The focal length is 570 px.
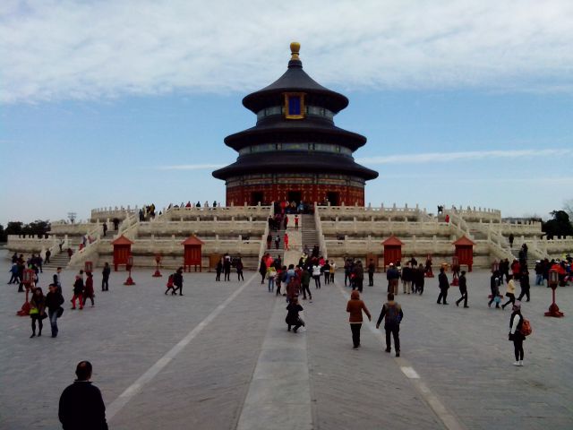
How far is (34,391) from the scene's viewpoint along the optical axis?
10.6 metres

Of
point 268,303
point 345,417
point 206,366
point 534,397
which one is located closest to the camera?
point 345,417

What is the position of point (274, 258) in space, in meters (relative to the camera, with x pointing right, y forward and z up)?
(-0.74, 34.97, -2.65)

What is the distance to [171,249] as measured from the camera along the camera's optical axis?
37875 millimetres

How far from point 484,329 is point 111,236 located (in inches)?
1265

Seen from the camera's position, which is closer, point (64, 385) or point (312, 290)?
point (64, 385)

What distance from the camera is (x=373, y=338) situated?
49.1 ft

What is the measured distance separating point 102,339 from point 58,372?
320 centimetres

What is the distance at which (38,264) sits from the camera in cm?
3528

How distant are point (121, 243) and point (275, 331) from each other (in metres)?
23.3

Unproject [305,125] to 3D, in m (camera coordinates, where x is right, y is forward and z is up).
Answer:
(2.00, 59.69, 9.27)

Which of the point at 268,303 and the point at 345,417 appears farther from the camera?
the point at 268,303

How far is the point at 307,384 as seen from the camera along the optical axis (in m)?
9.98

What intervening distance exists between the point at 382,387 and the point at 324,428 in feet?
8.71

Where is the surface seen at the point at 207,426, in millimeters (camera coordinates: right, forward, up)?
(-1152, 8344, -3080)

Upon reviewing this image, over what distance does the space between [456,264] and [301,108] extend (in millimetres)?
35023

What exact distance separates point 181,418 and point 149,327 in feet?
27.4

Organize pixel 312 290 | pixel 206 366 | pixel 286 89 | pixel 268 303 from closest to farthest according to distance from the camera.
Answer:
1. pixel 206 366
2. pixel 268 303
3. pixel 312 290
4. pixel 286 89

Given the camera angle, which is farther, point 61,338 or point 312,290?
point 312,290

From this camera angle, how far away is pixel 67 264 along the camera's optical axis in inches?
1516

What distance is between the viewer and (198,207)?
50.2m

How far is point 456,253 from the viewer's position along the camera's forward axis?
36.2m

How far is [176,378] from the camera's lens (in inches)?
440
